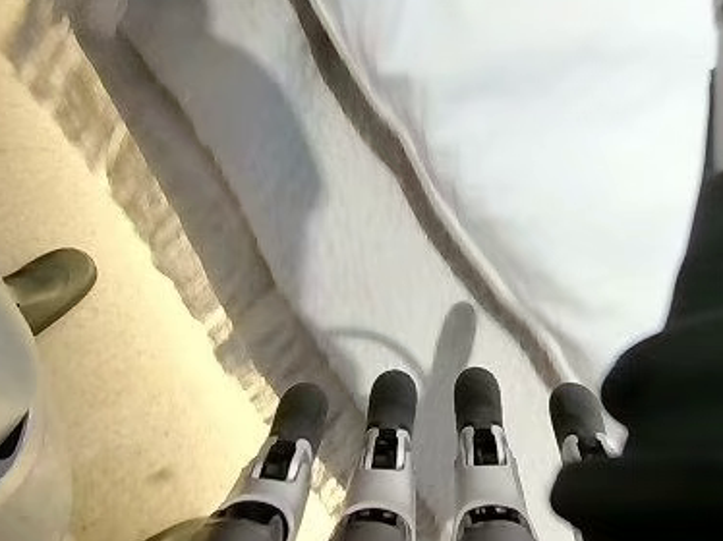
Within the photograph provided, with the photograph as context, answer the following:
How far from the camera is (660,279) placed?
27.4 centimetres

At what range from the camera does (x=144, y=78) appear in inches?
12.80

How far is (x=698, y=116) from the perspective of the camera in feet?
0.91

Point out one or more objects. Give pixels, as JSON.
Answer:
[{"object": "white bedding", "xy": [557, 8]}]

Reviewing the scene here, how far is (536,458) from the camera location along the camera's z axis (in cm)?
33.3

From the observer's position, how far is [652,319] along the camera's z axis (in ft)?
0.90

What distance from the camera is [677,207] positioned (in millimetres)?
273
